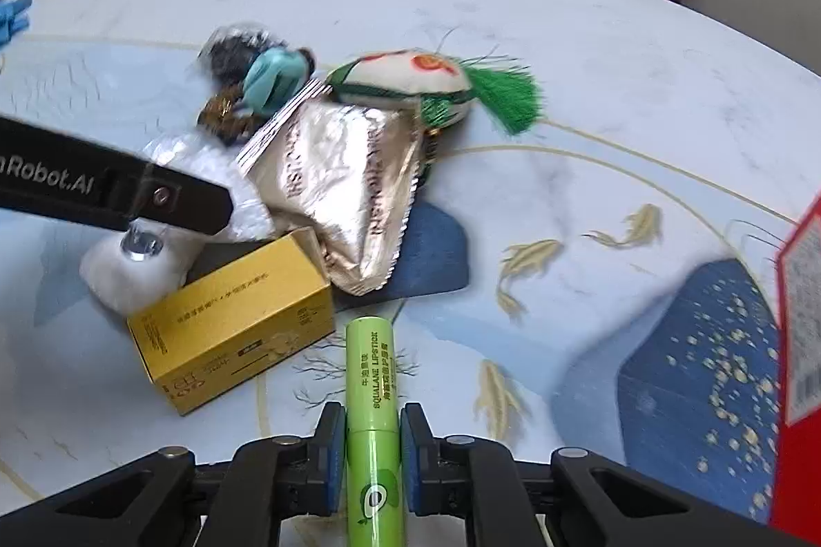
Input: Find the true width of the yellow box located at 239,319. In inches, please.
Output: 1.6 in
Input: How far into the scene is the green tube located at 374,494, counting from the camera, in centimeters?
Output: 12.3 cm
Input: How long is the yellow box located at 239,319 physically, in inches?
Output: 2.8 in
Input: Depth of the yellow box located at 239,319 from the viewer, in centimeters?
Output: 17.2 cm
